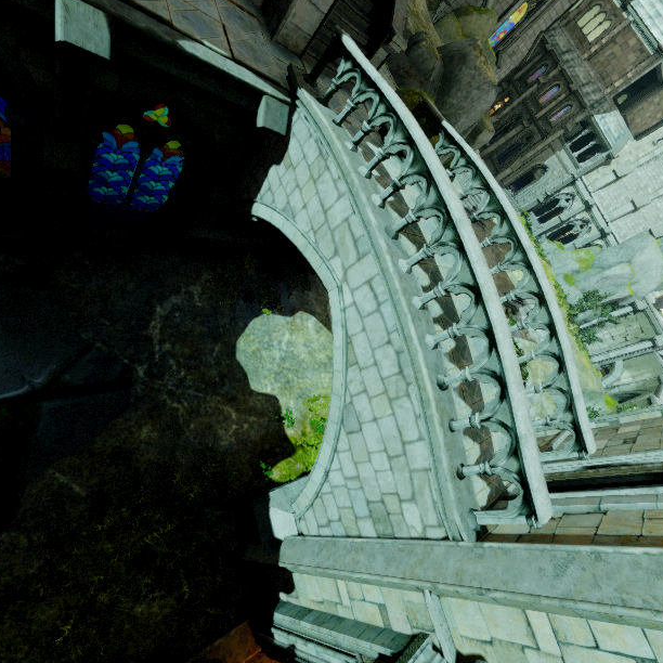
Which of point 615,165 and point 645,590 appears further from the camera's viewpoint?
point 615,165

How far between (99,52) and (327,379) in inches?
402

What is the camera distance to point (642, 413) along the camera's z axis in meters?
8.99

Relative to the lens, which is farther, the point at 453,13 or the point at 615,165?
the point at 615,165

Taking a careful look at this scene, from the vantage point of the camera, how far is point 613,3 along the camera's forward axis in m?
30.8

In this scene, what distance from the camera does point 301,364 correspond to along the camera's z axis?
12.6 meters

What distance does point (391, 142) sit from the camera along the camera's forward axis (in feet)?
19.4

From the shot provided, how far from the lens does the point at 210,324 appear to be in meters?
10.9

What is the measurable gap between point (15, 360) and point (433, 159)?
31.8 ft

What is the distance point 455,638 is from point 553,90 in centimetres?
4714

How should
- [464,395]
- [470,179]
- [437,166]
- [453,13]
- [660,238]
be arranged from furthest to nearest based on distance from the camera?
[660,238], [453,13], [470,179], [464,395], [437,166]

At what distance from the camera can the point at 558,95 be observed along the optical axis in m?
33.0

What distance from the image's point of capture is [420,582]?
4.79 meters

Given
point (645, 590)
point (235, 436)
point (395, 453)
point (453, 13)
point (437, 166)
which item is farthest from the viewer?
point (453, 13)

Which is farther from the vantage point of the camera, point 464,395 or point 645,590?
point 464,395

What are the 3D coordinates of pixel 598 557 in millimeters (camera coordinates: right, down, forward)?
(2788, 2363, 3609)

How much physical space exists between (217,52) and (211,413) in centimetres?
838

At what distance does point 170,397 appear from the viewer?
9.61 metres

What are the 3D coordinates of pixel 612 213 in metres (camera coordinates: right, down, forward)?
(26.58, -11.10, 32.91)

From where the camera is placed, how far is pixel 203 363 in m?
10.4

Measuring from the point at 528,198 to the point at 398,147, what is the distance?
129 ft

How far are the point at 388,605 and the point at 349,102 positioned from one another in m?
8.95

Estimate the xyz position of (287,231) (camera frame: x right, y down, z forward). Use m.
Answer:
(-0.99, -2.23, 7.75)
